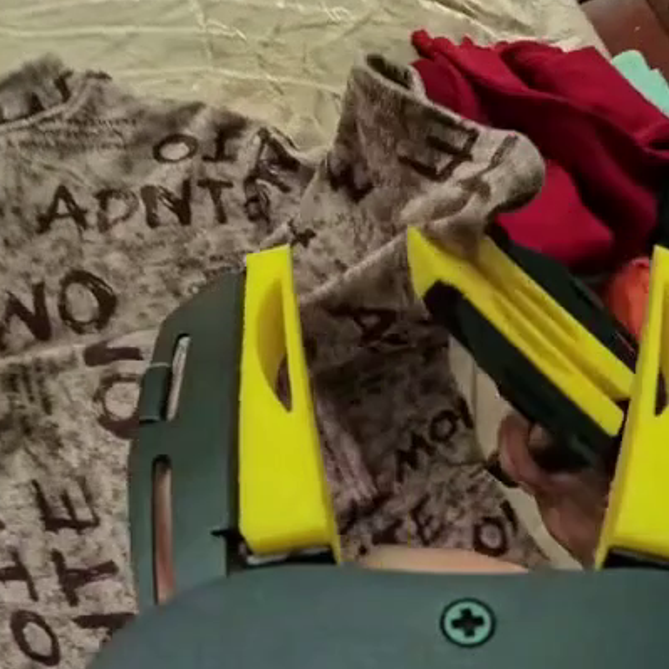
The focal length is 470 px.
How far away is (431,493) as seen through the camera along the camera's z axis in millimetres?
374

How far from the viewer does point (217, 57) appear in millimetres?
375

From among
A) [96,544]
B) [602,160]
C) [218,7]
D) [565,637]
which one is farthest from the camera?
[602,160]

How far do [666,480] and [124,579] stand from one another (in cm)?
27.0

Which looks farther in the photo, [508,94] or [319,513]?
[508,94]

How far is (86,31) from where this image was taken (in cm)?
31.0

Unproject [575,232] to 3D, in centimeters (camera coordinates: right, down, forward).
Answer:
(25.8, -10.8, 45.4)

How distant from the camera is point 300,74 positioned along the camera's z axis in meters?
0.42

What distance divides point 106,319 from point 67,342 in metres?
0.03

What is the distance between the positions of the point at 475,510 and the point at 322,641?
372mm

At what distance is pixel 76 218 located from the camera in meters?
0.28

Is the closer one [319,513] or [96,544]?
[319,513]

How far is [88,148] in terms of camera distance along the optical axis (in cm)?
29.4

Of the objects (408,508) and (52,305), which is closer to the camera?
(52,305)

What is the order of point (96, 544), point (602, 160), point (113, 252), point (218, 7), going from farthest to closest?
point (602, 160)
point (218, 7)
point (113, 252)
point (96, 544)

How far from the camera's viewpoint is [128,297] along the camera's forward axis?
11.69 inches

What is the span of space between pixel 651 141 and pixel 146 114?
0.62 m

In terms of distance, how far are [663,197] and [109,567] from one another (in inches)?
28.29

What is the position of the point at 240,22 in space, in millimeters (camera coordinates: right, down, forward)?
(-108, -291, 397)

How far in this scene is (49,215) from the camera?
27.2 cm

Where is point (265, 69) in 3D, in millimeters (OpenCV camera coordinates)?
(-76, -241, 402)

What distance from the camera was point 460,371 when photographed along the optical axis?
0.41 m

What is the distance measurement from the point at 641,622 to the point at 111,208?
0.34m
